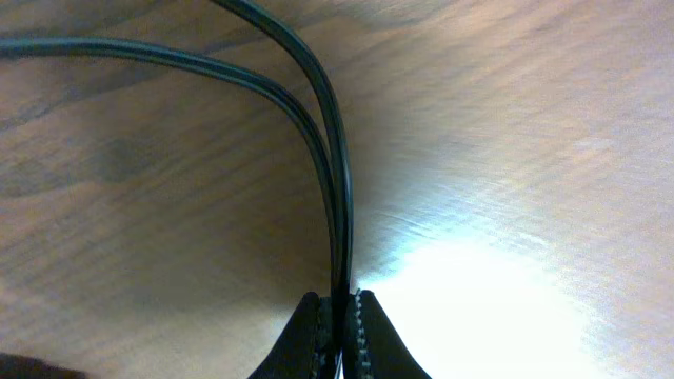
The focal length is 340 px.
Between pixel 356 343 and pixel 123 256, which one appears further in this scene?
pixel 123 256

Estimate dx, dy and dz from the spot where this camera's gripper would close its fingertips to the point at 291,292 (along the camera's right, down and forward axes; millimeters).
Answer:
(-14, -2, 10)

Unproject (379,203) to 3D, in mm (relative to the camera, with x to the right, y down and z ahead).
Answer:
(12, 4, 102)

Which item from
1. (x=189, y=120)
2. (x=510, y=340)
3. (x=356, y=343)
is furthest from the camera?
(x=510, y=340)

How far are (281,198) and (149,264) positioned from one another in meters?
0.044

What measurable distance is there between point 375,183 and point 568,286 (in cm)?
7.4

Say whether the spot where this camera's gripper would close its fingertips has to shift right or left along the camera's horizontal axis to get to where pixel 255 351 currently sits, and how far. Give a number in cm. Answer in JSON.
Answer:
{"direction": "left", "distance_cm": 2.6}

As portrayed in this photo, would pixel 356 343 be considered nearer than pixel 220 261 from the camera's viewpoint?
Yes

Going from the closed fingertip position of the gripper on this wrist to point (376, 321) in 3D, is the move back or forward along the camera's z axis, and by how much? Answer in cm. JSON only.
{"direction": "back", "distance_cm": 2.1}

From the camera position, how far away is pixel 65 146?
9.3 cm

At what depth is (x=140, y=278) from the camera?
0.101 m

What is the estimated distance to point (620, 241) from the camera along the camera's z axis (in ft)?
0.362

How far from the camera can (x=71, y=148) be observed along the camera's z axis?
0.305 feet

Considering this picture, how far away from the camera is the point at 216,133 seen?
9.5cm

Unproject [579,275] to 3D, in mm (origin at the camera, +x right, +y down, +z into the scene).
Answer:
(79, 28, 112)

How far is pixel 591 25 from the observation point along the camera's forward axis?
0.317 ft

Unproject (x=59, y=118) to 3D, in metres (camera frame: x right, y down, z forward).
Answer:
(-0.076, -0.019, 0.091)

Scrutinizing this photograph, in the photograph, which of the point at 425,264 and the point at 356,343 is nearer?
the point at 356,343

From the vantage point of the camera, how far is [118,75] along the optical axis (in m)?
0.090

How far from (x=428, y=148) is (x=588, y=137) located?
50 mm

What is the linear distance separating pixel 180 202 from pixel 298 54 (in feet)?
0.175

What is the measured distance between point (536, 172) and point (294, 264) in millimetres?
79

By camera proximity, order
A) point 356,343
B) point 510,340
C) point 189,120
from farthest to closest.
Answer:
point 510,340 > point 189,120 > point 356,343

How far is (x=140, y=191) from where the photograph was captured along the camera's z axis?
0.317 feet

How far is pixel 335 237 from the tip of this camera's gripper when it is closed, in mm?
20

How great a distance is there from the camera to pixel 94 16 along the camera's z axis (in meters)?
0.087

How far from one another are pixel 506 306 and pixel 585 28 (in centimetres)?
8.7
